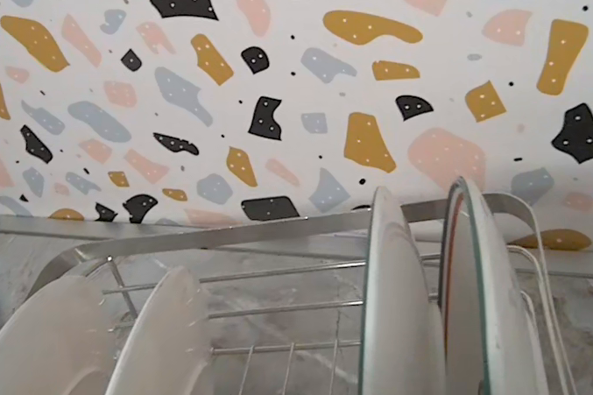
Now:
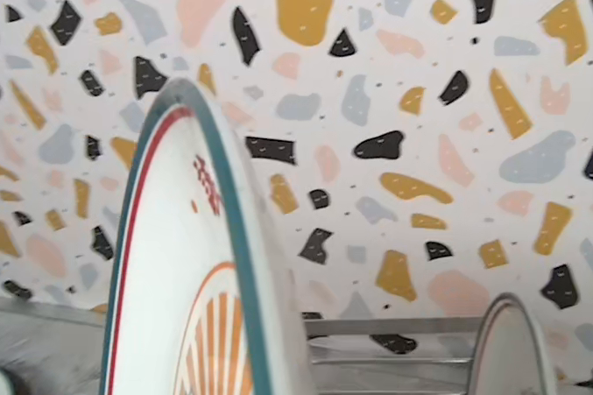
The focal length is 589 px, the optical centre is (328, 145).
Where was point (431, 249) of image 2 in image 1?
[404, 105]
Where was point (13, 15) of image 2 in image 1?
out of view
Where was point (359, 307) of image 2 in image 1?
[331, 186]
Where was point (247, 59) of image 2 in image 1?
out of view
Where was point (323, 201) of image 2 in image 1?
[261, 62]
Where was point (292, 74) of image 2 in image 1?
out of view
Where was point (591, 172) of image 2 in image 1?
out of view
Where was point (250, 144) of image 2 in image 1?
out of view
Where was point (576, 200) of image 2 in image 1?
out of view
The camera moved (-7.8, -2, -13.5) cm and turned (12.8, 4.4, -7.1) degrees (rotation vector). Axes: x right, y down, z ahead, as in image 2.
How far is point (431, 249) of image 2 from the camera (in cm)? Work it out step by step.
Same point in image 1: (404, 105)
Lens distortion: small, but non-square pixels can throw off triangulation
Depth by eye ~ 55.6 cm
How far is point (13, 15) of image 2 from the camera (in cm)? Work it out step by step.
Same point in image 1: out of view, so can't triangulate
Depth by eye ~ 60.2 cm
